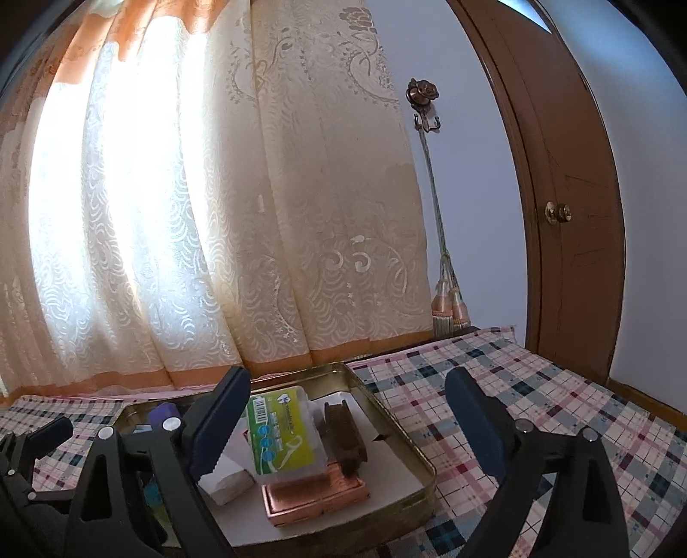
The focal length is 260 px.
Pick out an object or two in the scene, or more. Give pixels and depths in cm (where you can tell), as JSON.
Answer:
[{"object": "brown door", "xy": [571, 215]}, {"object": "plaid cloth", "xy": [537, 408], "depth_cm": 20.4}, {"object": "copper case", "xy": [316, 500], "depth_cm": 13.9}, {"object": "floss-pick box", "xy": [284, 434], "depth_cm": 16.9}, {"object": "brown comb", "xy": [344, 434], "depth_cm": 19.4}]

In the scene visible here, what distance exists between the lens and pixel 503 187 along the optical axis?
0.476 m

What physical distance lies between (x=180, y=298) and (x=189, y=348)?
0.080 metres

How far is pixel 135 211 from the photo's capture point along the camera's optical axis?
0.899ft

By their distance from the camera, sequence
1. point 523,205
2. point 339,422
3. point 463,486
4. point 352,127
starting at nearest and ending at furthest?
point 463,486 → point 339,422 → point 352,127 → point 523,205

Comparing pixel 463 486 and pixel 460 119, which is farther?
pixel 460 119

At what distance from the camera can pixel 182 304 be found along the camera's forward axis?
32.1cm

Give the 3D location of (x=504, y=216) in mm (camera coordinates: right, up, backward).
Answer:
(347, 174, -487)

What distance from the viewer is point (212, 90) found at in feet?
0.861

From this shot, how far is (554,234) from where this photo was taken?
1.721 ft

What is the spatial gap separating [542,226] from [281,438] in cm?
70.4

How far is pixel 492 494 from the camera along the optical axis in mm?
132

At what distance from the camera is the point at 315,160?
315 mm

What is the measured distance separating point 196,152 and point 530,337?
0.831 m

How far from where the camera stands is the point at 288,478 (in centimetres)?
14.7

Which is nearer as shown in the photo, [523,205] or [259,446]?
[259,446]

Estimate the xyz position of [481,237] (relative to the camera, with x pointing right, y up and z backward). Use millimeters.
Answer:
(273, 119, -477)

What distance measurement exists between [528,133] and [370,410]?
728mm
